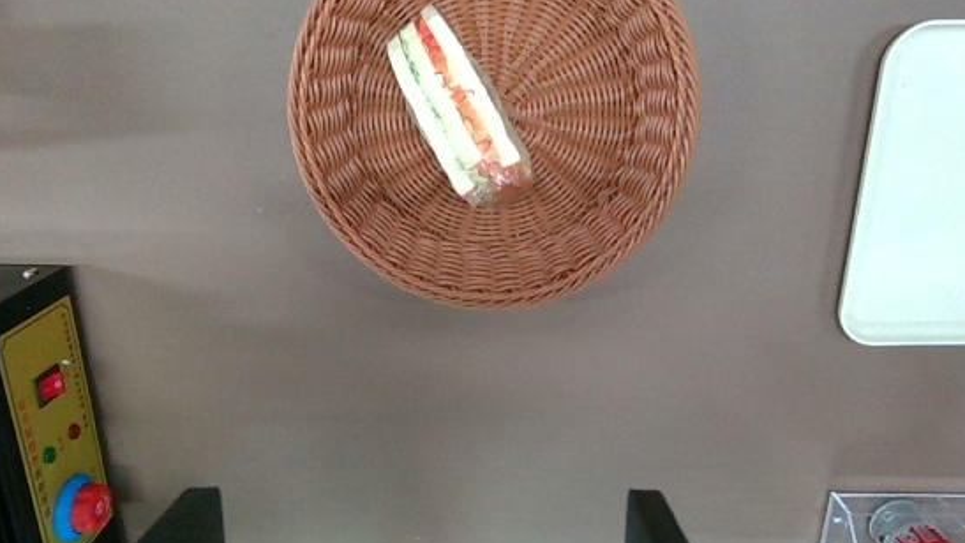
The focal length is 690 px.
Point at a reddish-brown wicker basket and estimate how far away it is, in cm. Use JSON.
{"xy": [568, 16], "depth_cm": 50.3}
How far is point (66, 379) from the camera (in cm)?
58.2
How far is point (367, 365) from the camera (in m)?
0.618
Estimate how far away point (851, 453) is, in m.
0.641
